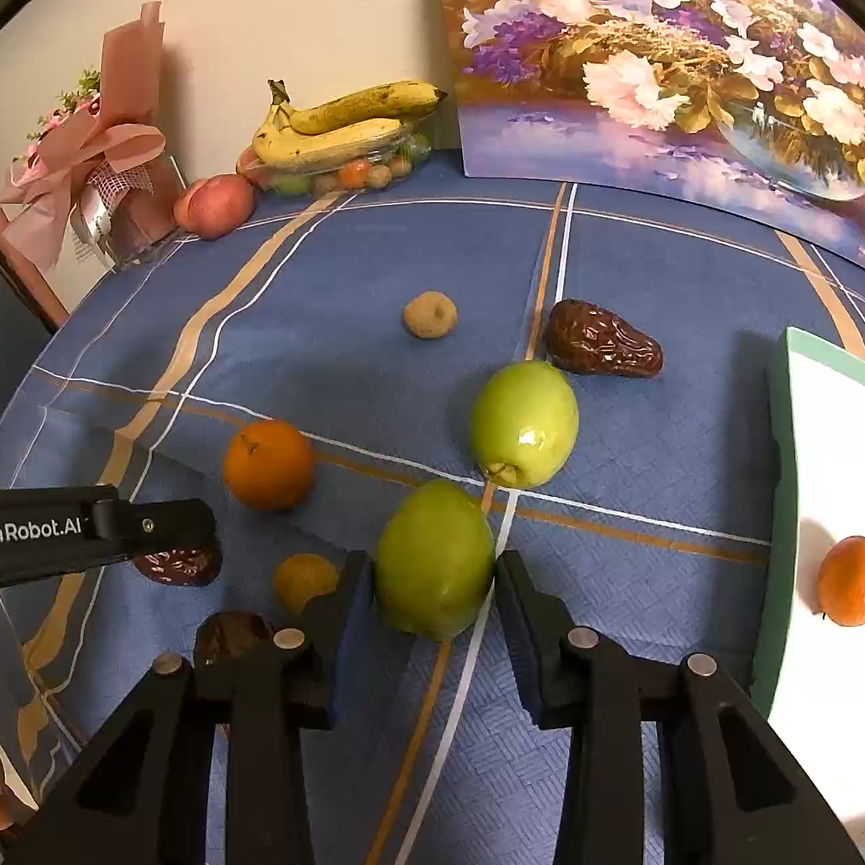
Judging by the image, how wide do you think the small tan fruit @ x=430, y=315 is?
0.027 meters
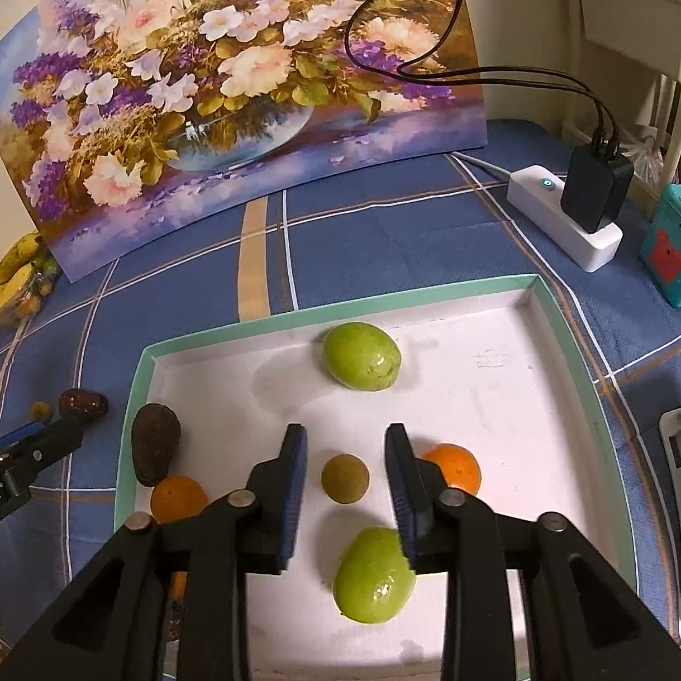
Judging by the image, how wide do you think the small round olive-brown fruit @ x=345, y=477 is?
0.025 meters
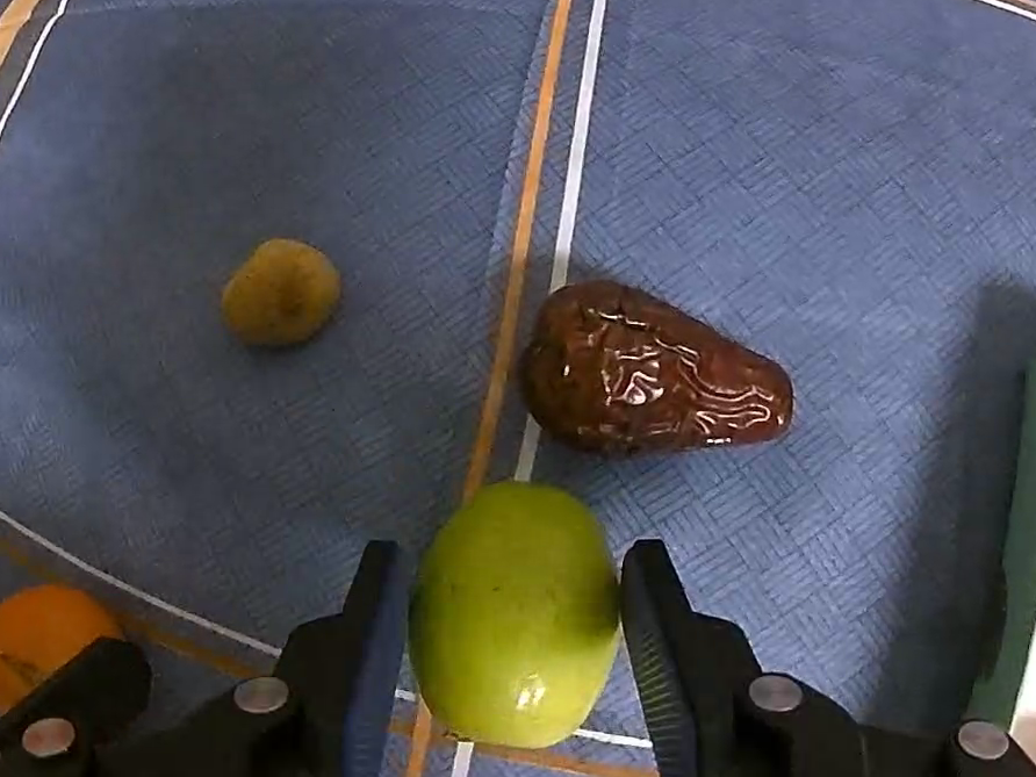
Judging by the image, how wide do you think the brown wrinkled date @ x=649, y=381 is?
0.029 meters
